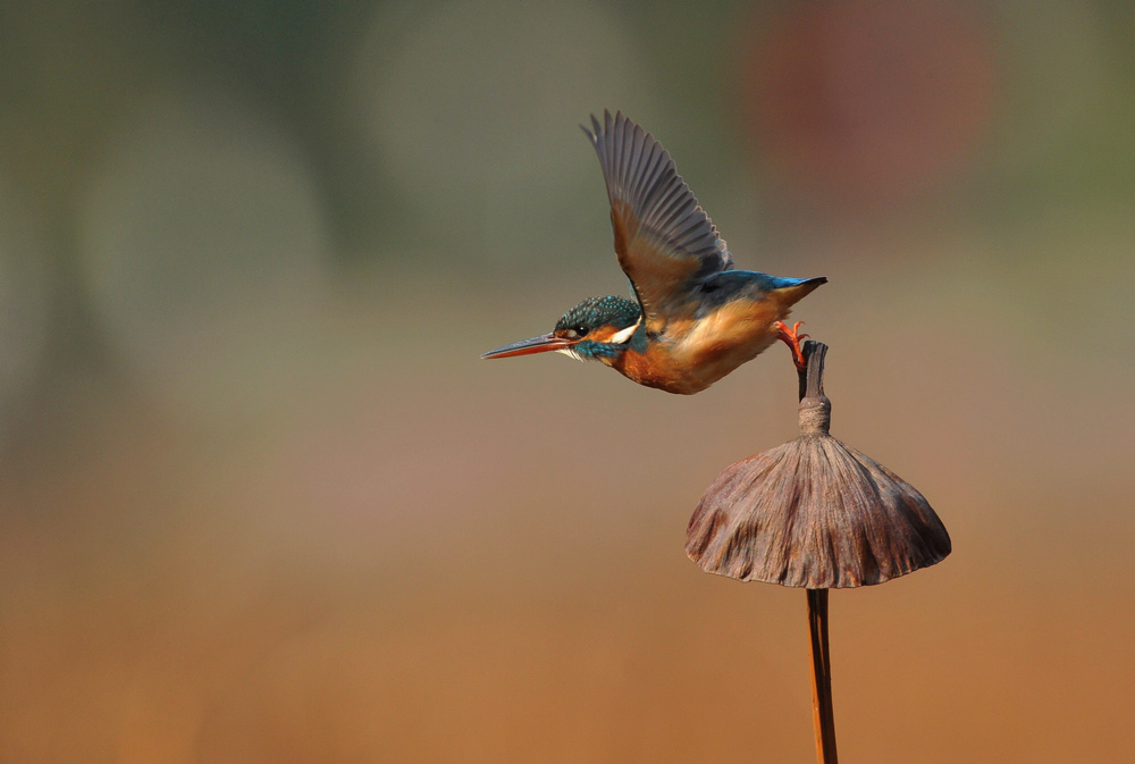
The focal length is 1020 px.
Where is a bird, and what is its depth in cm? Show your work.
Position in the image: (669, 282)
Edge pixels: (594, 115), (716, 380)
Apparent span = √((716 - 594)² + (380 - 115)²) = 292 px
True span ≈ 13.5 cm
Distance from the camera = focal length · true span / apparent span = 1020 · 13.5 / 292 = 47.2 cm
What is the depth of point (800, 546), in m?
0.428
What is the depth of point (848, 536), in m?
0.429
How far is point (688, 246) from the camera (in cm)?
47.8
